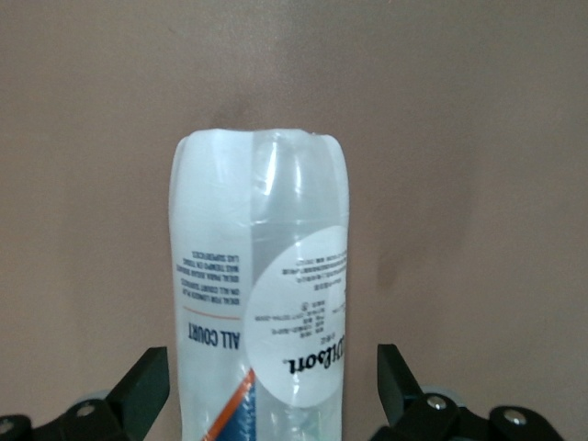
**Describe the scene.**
An upside-down, clear and white cylindrical container with printed labels stands in front of a plain brownish surface. Two black gripper fingers with metal screws reach in from the lower left and lower right, one on either side of it.

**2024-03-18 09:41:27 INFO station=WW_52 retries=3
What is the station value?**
The station value is WW_52.

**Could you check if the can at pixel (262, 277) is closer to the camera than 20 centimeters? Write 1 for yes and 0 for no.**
1

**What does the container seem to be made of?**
Mostly clear plastic

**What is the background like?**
A plain, brownish surface

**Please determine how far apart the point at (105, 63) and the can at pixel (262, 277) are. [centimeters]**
14 centimeters

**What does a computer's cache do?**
A cache keeps frequently used data close at hand so the computer can get to it faster.

